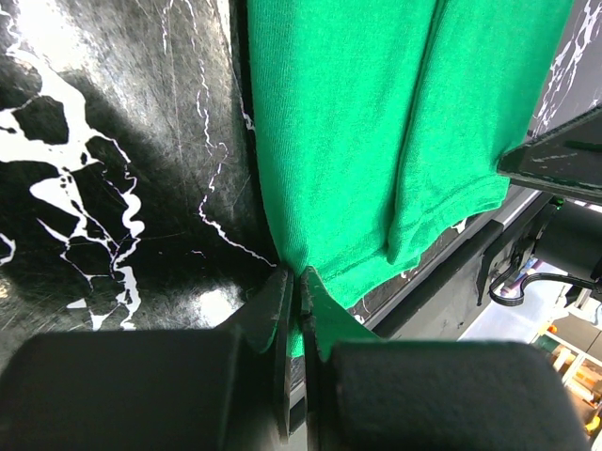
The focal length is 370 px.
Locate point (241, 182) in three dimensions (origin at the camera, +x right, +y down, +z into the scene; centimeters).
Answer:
(-2.0, -1.5, 12.0)

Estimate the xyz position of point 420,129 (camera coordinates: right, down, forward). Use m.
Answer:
(0.053, -0.045, 0.163)

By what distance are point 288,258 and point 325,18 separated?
0.081 m

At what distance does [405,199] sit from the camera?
175 mm

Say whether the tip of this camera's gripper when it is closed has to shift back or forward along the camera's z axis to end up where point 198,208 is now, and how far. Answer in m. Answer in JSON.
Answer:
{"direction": "back", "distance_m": 0.036}

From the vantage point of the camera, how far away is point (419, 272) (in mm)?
252

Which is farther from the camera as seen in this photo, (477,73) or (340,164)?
(477,73)

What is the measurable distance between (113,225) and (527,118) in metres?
0.241

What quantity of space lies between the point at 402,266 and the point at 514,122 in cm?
11.6

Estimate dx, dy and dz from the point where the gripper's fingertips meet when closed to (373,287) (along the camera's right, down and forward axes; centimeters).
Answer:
(4.3, 1.5, 6.1)

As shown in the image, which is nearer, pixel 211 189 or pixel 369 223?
pixel 211 189

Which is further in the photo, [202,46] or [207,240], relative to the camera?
[207,240]

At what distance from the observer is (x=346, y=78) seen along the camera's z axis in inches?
4.94

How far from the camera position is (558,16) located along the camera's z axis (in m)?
0.204

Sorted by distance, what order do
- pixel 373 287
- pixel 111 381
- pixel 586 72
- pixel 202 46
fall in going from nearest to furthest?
pixel 111 381, pixel 202 46, pixel 373 287, pixel 586 72

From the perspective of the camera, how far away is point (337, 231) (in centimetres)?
15.7

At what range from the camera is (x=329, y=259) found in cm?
16.1

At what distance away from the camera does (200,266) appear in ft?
0.407

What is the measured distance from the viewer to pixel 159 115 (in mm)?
94

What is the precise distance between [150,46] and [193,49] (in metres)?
0.011

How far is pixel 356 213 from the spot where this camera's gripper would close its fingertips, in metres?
0.038

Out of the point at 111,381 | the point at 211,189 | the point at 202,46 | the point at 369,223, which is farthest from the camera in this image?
the point at 369,223

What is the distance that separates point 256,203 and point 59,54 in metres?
0.069

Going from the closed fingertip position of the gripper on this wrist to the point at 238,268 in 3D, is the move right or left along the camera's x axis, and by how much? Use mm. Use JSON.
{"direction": "left", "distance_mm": 22}

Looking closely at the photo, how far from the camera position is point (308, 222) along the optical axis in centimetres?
13.9

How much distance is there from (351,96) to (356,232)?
6.2 centimetres

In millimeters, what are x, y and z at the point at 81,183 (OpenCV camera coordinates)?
(-54, -11, 89)
